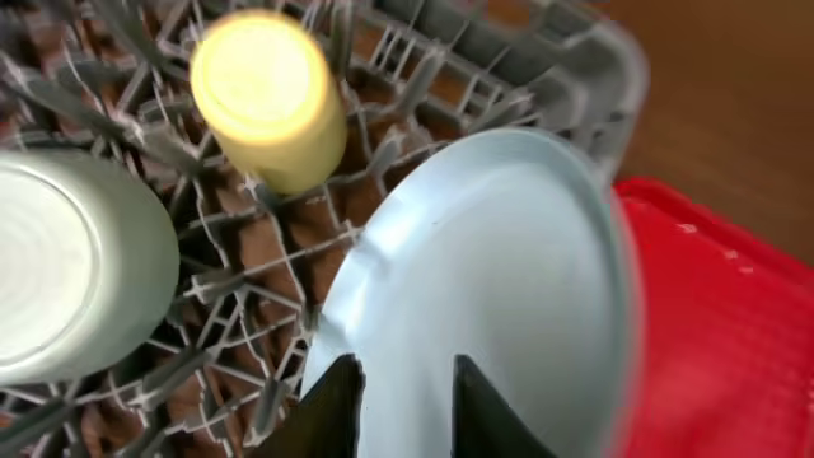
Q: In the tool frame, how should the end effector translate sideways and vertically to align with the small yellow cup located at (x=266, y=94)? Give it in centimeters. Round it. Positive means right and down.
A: (-6, -5)
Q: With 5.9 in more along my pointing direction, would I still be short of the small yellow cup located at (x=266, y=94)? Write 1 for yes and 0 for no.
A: 0
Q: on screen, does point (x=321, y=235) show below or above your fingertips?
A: above
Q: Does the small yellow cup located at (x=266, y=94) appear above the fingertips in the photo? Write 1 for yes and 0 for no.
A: 1
